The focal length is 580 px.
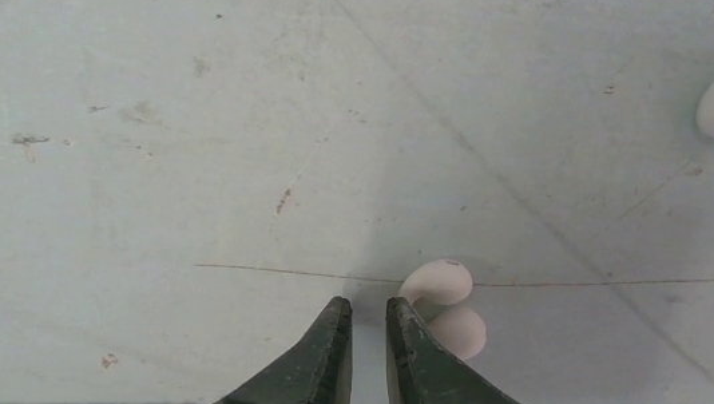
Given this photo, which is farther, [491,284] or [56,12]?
[491,284]

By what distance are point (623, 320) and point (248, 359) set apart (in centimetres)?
11.0

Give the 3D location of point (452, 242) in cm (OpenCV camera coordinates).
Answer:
(2.5, 1.1, 15.2)

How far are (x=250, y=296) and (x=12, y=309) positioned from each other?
0.058m

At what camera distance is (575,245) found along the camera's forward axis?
0.516ft

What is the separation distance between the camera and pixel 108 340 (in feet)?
0.484

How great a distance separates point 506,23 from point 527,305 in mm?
76

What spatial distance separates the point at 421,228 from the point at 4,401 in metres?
0.119

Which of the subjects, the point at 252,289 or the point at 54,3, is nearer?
the point at 54,3

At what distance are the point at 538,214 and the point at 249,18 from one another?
0.287 ft

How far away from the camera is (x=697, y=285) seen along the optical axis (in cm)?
16.7

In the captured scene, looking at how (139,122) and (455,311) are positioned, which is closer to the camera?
(139,122)

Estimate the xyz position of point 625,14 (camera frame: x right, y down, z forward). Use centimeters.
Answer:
(6.5, -4.5, 14.0)

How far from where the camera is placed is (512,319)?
0.531 feet

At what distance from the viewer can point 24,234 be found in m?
0.137

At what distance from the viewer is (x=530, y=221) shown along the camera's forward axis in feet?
0.502

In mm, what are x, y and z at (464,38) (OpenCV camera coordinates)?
(25, -38, 136)

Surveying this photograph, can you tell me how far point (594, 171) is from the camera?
5.95 inches

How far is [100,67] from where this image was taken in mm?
128

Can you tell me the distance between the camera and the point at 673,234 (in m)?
0.161
